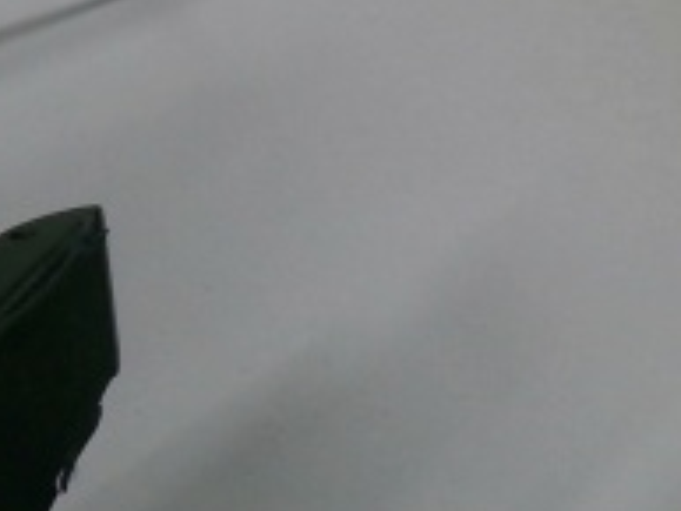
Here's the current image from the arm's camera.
### Range to the spot at pixel 471,107? A rough figure will do. Tell me briefly.
Approximately 18 cm.

### Please report the distance between the lens and the spot at pixel 135,170. A rough figure will do. Tell me briefly.
About 16 cm.

### The spot at pixel 523,290 is how far from the camera? A rough figure will do. Tell me briefly.
Around 15 cm.

### Tell me how far it is between the spot at pixel 252,75 and the spot at pixel 26,466. A rough figure will do. Tell me briefly.
Around 12 cm, point to point.

### Which is the more distant of the spot at pixel 619,421 and the spot at pixel 252,75? Tell me briefly.
Looks like the spot at pixel 252,75.

### If I drew a straight line from the spot at pixel 471,107 to the spot at pixel 425,378, how long would it be? A rough figure will do. Tell me briefly.
The distance is about 7 cm.

### Is the spot at pixel 26,466 further back in the scene than the spot at pixel 425,378?
No

